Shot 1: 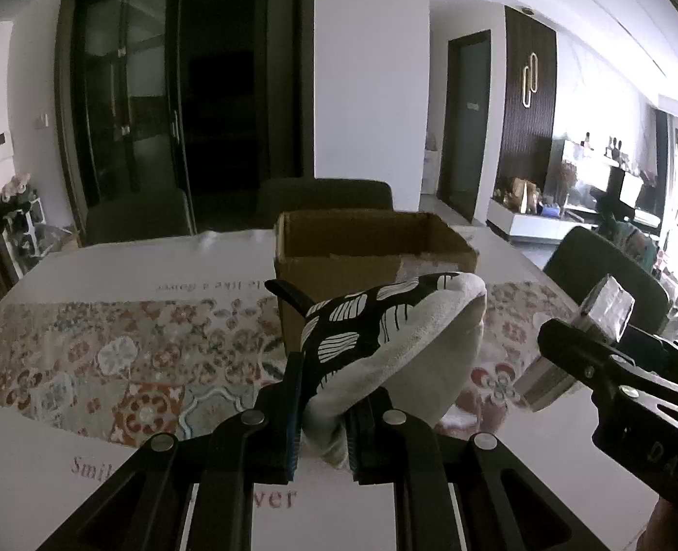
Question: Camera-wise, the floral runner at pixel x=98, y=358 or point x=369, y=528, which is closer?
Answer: Point x=369, y=528

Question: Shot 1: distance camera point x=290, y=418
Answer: 7.5 centimetres

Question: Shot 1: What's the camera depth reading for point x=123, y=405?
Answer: 28.3 centimetres

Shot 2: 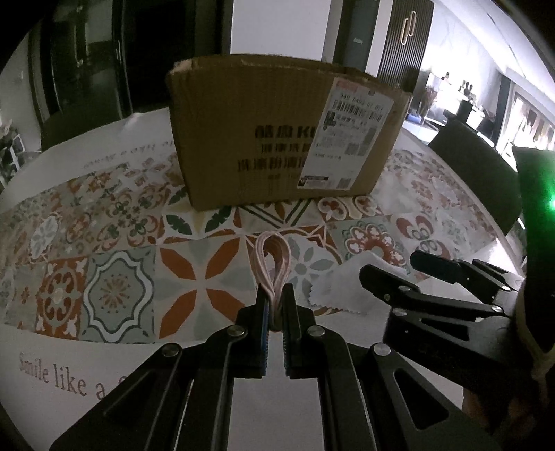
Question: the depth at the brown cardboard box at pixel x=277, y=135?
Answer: 17.4 centimetres

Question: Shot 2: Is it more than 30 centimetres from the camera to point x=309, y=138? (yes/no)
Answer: No

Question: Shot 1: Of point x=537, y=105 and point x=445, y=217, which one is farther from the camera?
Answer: Point x=445, y=217

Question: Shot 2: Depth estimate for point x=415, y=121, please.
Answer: 191.6 centimetres

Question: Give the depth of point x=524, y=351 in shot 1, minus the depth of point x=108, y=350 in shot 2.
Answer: 27.5 centimetres

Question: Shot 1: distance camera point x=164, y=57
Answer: 109.5 centimetres

